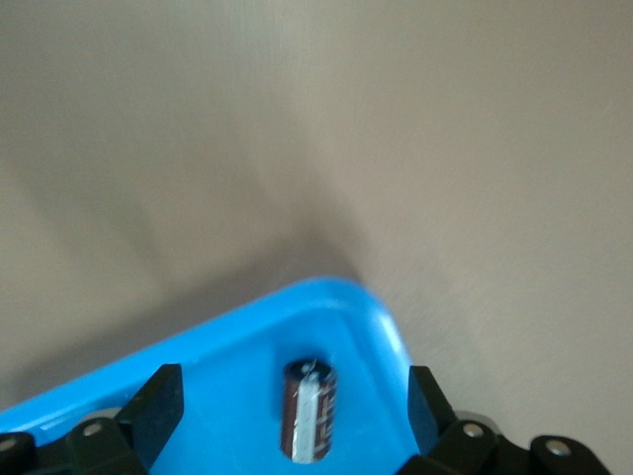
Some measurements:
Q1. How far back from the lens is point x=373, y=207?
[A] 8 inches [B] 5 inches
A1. A

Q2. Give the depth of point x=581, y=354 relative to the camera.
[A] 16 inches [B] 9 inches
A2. B

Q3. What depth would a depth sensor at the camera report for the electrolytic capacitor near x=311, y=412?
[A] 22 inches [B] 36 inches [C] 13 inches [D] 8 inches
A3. D

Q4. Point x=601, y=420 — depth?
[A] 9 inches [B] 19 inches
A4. A

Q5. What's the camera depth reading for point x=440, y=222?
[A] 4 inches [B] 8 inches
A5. B

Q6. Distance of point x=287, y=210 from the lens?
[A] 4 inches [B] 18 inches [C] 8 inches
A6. C

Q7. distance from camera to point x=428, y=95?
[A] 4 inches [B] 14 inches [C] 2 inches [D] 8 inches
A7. D

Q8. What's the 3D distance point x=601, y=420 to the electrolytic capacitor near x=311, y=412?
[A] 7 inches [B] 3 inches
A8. A

